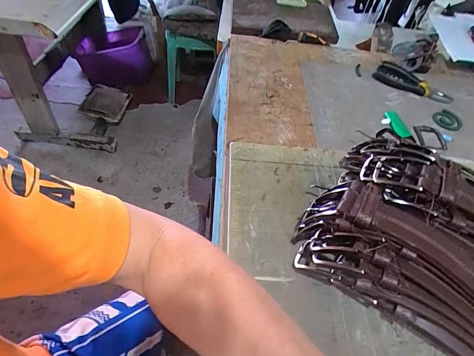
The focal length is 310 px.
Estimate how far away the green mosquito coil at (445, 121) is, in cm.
60.1
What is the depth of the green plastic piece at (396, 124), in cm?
57.2
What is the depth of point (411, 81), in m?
0.635
